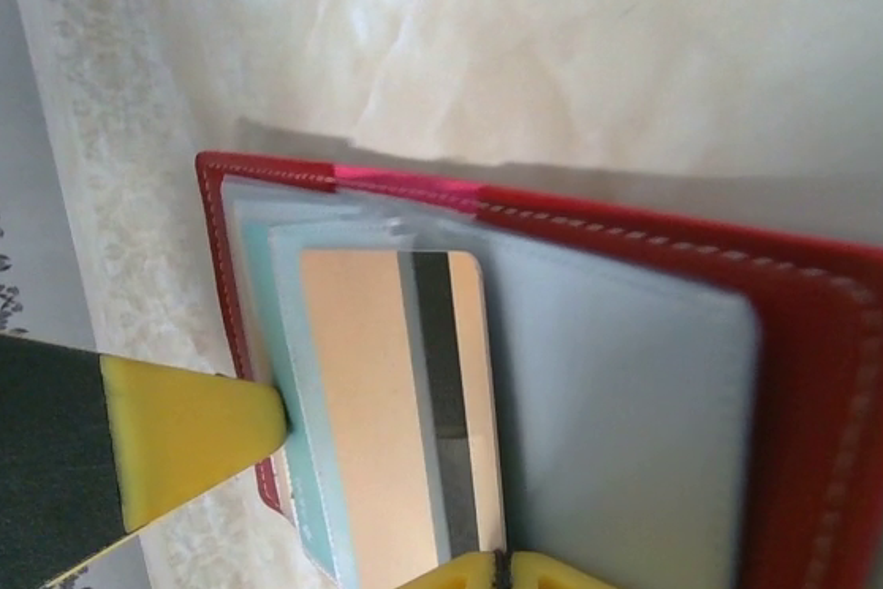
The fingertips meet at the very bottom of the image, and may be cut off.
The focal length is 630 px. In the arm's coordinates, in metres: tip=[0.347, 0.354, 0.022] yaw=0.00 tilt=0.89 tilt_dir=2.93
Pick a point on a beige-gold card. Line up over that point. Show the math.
Beige-gold card: at (367, 409)
Spot straight below the gripper: (555, 560)
Gap right in the picture ≈ -0.038 m
Gap up in the picture ≈ 0.017 m
Picture right, in the arm's axes = (cos(yaw), sin(yaw)) = (cos(0.00), sin(0.00)) = (1.000, 0.000)
Picture up, in the arm's axes = (-sin(yaw), cos(yaw)) = (0.000, 1.000)
Move = gap right · picture right + gap up · picture up = -0.038 · (1.000, 0.000) + 0.017 · (0.000, 1.000) = (-0.038, 0.017) m
Target = tip + move = (0.347, 0.354) + (-0.038, 0.017) = (0.309, 0.371) m
Distance to move = √((-0.038)² + 0.017²) = 0.042 m
Lined up already (within 0.02 m)? 0.042 ≥ 0.02, so no
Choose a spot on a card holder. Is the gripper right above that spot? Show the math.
Card holder: at (850, 440)
Spot straight below the gripper: (555, 560)
Gap right in the picture ≈ 0.041 m
Gap up in the picture ≈ 0.035 m
Picture right, in the arm's axes = (cos(yaw), sin(yaw)) = (cos(0.00), sin(0.00)) = (1.000, 0.000)
Picture up, in the arm's axes = (-sin(yaw), cos(yaw)) = (0.000, 1.000)
Move = gap right · picture right + gap up · picture up = 0.041 · (1.000, 0.000) + 0.035 · (0.000, 1.000) = (0.041, 0.035) m
Target = tip + move = (0.347, 0.354) + (0.041, 0.035) = (0.388, 0.389) m
Distance to move = √(0.041² + 0.035²) = 0.054 m
Lined up (within 0.02 m)? 0.054 ≥ 0.02, so no
